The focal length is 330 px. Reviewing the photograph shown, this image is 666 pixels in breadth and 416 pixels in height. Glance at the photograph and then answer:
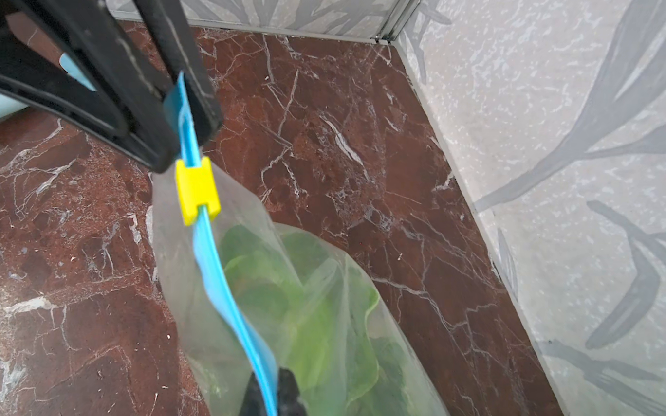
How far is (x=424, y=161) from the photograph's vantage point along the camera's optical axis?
0.576 meters

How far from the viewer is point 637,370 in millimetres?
453

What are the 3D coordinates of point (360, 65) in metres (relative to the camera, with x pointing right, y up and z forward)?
(0.046, 0.244, 0.615)

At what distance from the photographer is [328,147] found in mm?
505

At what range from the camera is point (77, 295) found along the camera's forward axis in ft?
0.945

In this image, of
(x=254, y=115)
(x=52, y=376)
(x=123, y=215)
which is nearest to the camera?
(x=52, y=376)

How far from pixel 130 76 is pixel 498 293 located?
547 millimetres

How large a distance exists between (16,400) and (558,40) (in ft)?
2.324

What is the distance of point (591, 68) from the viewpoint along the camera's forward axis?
1.511 feet

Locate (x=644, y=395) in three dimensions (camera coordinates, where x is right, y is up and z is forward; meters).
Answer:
(0.339, -0.194, 0.450)

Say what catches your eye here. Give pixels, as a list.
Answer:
- blue zip strip (218, 286)

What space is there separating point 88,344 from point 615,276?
58.8 centimetres

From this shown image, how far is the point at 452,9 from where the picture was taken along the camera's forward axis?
612mm

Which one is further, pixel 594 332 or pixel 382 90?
pixel 382 90

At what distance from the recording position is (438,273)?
0.492 meters

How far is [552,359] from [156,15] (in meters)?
0.607

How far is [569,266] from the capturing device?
500mm

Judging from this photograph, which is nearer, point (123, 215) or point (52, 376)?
point (52, 376)
